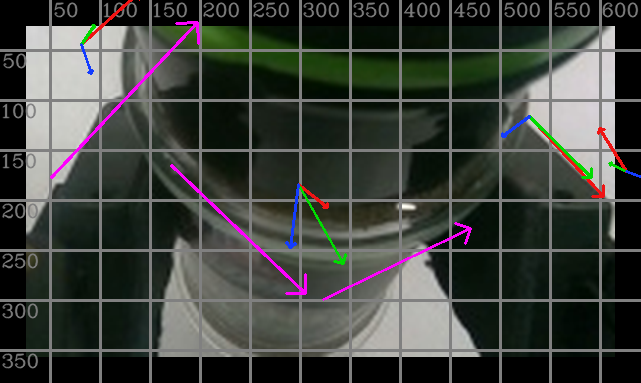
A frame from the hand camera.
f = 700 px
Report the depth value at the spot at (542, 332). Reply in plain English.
7.6 cm, roughly.
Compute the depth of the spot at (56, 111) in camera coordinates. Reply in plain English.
Close to 20.4 cm.
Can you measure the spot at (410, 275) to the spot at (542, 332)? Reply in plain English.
Estimated: 11.3 cm.
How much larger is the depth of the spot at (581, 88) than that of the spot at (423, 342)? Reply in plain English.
Around 3.4 cm deeper.
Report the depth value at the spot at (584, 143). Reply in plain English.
I'd say 20.7 cm.
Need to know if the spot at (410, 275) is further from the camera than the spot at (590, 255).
yep
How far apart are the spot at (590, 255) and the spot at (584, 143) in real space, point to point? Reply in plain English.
approx 14.3 cm
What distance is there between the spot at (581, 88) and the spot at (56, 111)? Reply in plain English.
Looks like 15.7 cm.
